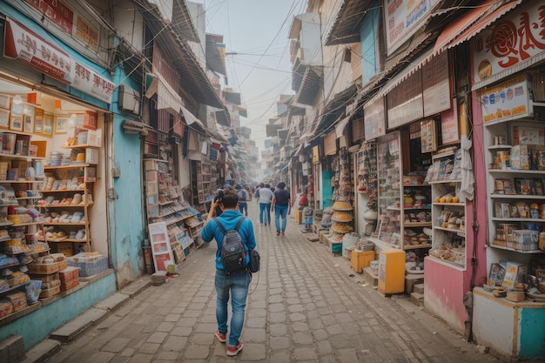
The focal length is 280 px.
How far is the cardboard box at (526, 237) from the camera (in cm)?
354.3
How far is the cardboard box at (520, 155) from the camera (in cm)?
361.9
